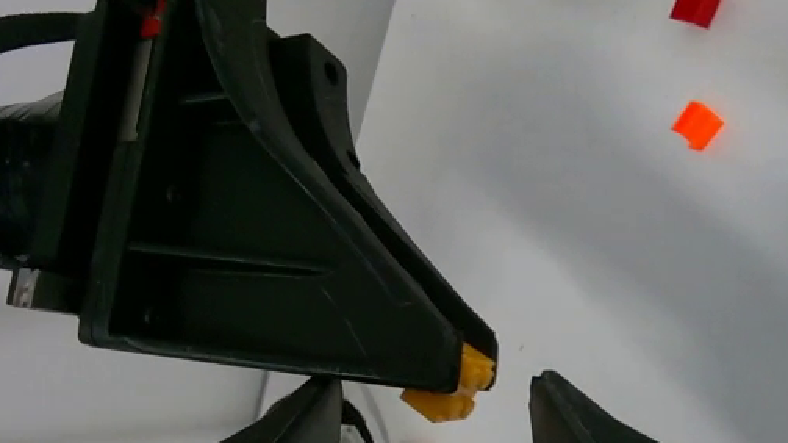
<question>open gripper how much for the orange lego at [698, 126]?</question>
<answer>1.8 cm.</answer>
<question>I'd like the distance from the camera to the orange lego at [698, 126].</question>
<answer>27.9 cm.</answer>
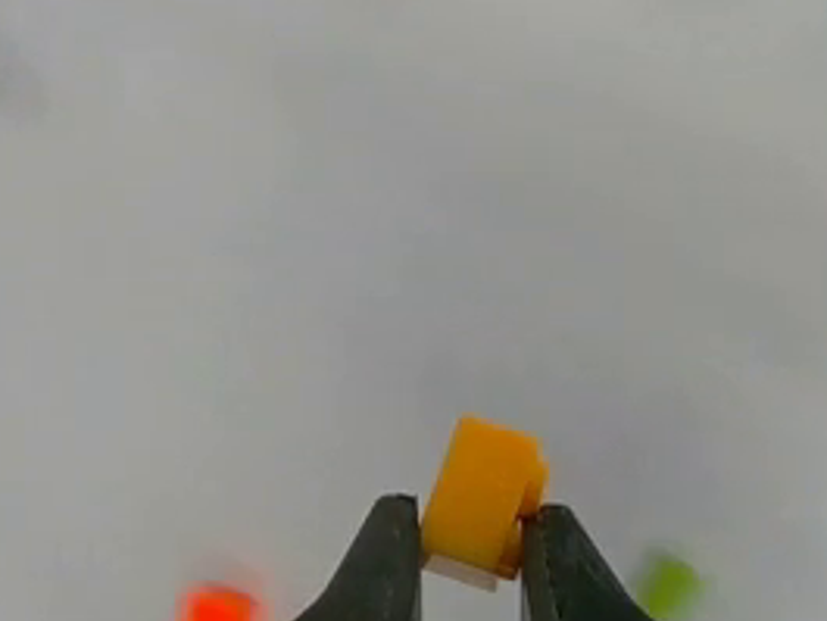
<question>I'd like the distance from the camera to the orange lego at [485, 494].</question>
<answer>13.7 cm.</answer>
